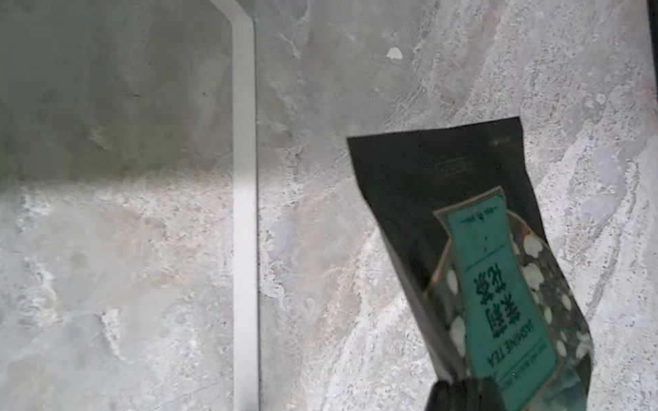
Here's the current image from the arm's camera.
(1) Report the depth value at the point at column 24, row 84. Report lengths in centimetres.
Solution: 29.2
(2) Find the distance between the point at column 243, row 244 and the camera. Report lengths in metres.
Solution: 0.267
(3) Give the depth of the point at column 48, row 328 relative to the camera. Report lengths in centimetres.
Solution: 28.3
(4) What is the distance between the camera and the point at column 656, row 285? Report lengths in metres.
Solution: 0.224
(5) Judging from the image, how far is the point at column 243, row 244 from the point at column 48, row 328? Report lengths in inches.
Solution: 3.9
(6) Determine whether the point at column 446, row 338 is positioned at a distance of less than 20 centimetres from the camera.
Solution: yes
